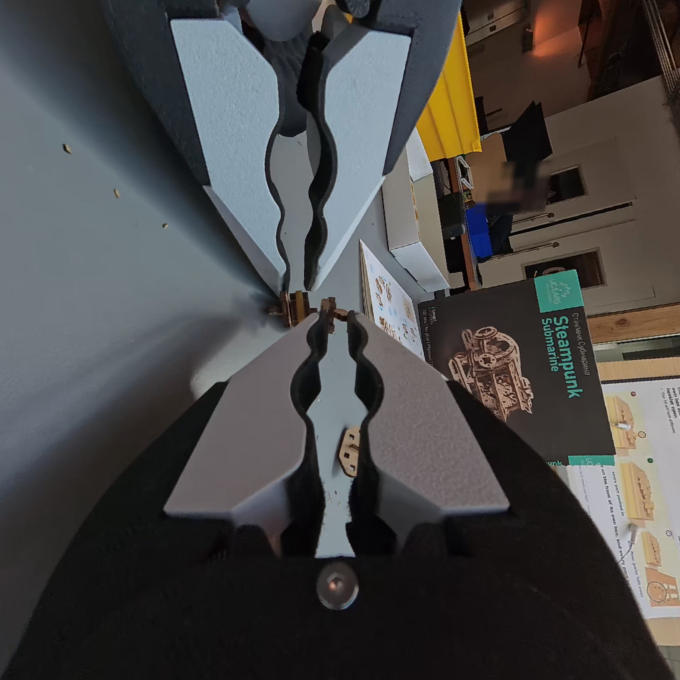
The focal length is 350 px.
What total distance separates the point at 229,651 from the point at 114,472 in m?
0.067

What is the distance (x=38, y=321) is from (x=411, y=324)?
1.082 ft

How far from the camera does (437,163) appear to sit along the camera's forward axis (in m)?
0.671

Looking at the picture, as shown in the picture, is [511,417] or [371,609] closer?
[371,609]

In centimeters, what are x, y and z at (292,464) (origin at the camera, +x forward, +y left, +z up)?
(7.2, 1.0, -2.6)

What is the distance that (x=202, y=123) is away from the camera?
0.333 ft

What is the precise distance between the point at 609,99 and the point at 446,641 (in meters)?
6.224

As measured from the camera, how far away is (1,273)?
0.259 ft

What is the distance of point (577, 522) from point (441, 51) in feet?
0.421

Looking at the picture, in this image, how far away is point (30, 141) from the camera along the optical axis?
0.088 m

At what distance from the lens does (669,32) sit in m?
4.177

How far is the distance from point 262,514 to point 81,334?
0.068 meters

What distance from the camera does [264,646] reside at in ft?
0.144

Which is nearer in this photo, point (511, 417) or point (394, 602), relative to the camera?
point (394, 602)

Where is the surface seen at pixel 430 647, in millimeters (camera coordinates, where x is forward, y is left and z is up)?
(44, -12, -39)

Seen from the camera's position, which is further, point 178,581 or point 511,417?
point 511,417

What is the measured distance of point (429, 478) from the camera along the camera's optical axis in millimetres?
69

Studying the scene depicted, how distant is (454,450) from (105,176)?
0.122m

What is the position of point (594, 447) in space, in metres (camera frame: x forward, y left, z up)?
(0.337, -0.250, -0.106)

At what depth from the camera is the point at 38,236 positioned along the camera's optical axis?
0.086m

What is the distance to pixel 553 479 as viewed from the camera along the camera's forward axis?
68 millimetres
